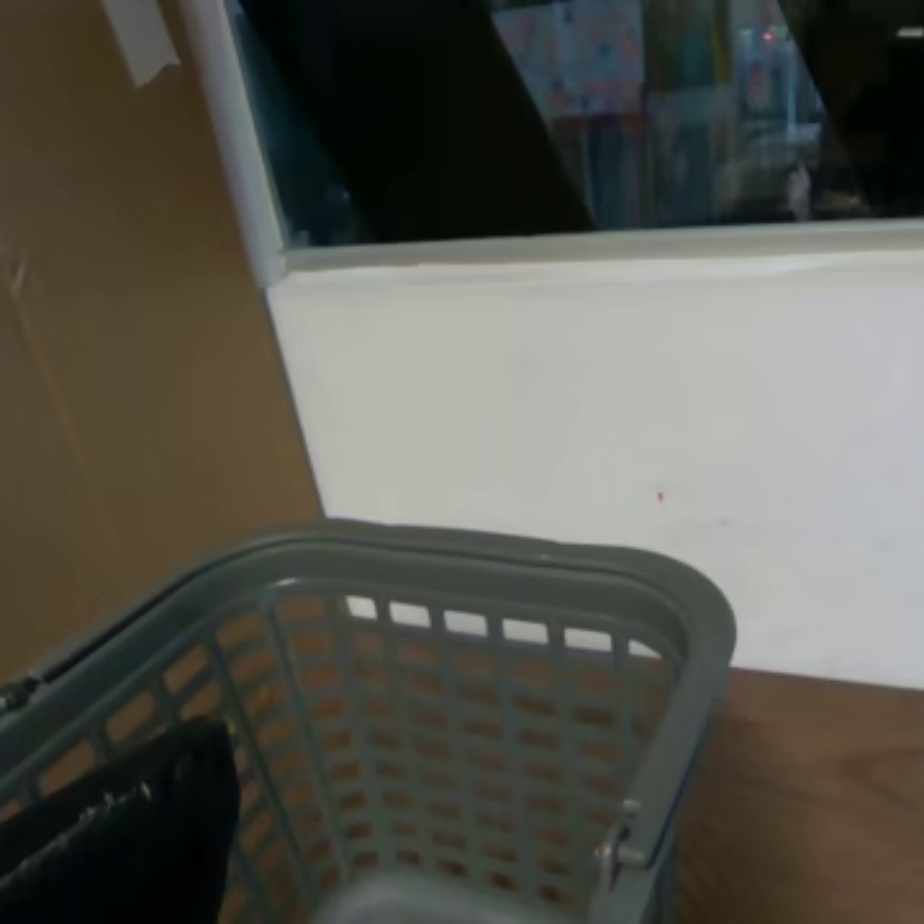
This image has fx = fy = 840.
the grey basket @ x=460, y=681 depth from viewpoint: 44 centimetres
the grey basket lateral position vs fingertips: Left: 7 centimetres
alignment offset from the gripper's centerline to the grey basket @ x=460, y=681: Left: 7 centimetres, then down: 23 centimetres
